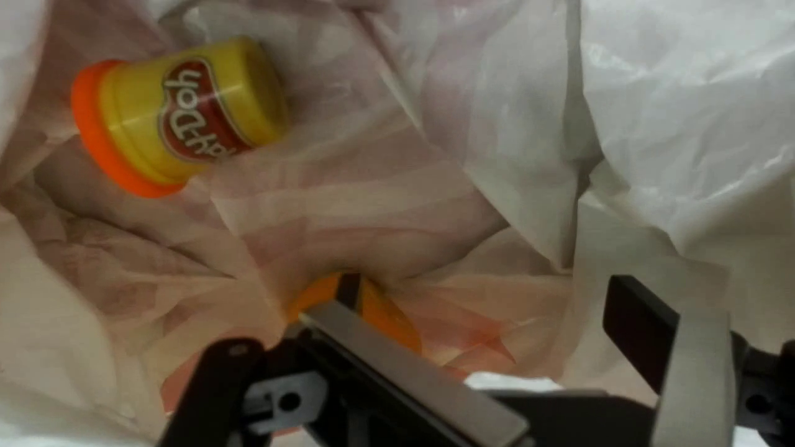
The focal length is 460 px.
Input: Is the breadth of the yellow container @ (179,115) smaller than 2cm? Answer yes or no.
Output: no
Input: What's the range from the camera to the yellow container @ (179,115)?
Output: 15.0cm
